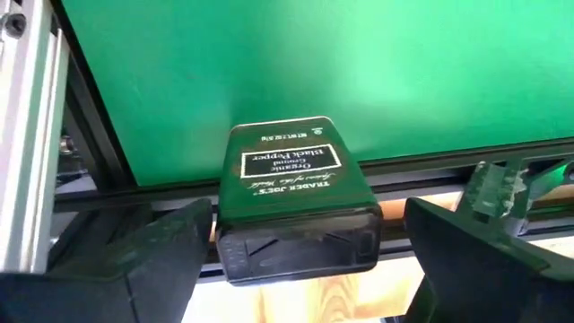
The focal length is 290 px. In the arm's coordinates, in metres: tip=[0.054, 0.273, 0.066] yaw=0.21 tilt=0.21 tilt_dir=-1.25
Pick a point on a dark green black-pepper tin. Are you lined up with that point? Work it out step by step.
Dark green black-pepper tin: at (296, 202)
Where the gripper would land: (314, 211)
Gap right in the image ≈ -0.007 m
Gap up in the image ≈ 0.007 m
Image right, in the arm's axes = (cos(yaw), sin(yaw)) = (cos(0.21), sin(0.21)) = (0.978, 0.208)
Image up, in the arm's axes = (-sin(yaw), cos(yaw)) = (-0.208, 0.978)
Move = gap right × image right + gap up × image up = -0.007 × (0.978, 0.208) + 0.007 × (-0.208, 0.978) = (-0.008, 0.005) m
New position = tip + move = (0.054, 0.273) + (-0.008, 0.005) = (0.046, 0.278) m
Length of the move = √((-0.008)² + 0.005²) = 0.009 m
Lined up (within 0.02 m)? 0.009 < 0.02, so yes
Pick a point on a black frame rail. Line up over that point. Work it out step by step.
Black frame rail: at (100, 170)
Where the gripper would land: (314, 211)
Gap right in the image ≈ -0.120 m
Gap up in the image ≈ -0.022 m (measured in the arm's xy plane; from this camera angle, the point appears above the landing spot)
Image right, in the arm's axes = (cos(yaw), sin(yaw)) = (cos(0.21), sin(0.21)) = (0.978, 0.208)
Image up, in the arm's axes = (-sin(yaw), cos(yaw)) = (-0.208, 0.978)
Move = gap right × image right + gap up × image up = -0.120 × (0.978, 0.208) + (-0.022) × (-0.208, 0.978) = (-0.113, -0.046) m
New position = tip + move = (0.054, 0.273) + (-0.113, -0.046) = (-0.059, 0.227) m
Length of the move = √((-0.113)² + (-0.046)²) = 0.122 m
Lined up to begin with (within 0.02 m)? 0.122 ≥ 0.02, so no
